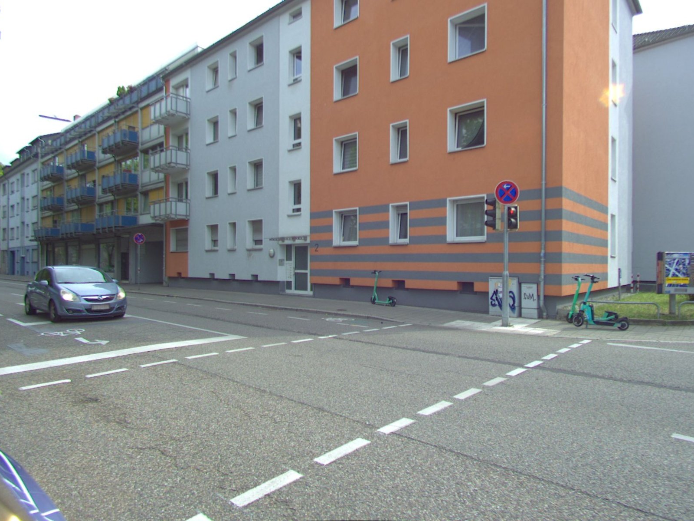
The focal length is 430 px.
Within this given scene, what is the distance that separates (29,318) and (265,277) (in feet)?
29.2

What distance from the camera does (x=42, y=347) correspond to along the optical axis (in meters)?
8.18

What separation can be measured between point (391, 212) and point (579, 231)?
585 cm

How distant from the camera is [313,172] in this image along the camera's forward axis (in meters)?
17.5

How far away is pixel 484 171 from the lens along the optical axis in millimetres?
12570

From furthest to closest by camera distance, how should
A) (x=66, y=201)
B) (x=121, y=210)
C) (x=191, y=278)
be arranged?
1. (x=66, y=201)
2. (x=121, y=210)
3. (x=191, y=278)

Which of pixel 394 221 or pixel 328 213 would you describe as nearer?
pixel 394 221

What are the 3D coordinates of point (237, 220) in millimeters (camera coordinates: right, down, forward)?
(-5330, -1882, 21209)

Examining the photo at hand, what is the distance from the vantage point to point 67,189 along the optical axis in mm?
40325

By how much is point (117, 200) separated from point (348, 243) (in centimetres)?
2261

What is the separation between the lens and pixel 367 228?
15594 mm

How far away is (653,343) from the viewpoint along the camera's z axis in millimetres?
8307

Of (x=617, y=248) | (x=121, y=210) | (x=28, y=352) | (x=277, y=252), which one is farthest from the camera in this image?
(x=121, y=210)

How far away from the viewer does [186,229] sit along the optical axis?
25.0 metres

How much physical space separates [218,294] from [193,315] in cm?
871

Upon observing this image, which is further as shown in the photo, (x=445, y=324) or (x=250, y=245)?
(x=250, y=245)

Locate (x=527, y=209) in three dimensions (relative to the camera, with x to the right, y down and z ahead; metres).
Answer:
(4.95, -1.37, 11.72)

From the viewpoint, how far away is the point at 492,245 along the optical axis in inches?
488

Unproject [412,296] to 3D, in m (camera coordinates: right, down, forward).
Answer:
(2.20, 1.17, 14.46)

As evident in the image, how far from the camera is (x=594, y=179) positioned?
44.5 feet

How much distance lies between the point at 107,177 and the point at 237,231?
15.1m

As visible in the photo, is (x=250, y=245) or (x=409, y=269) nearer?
(x=409, y=269)

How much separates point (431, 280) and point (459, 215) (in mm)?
2222
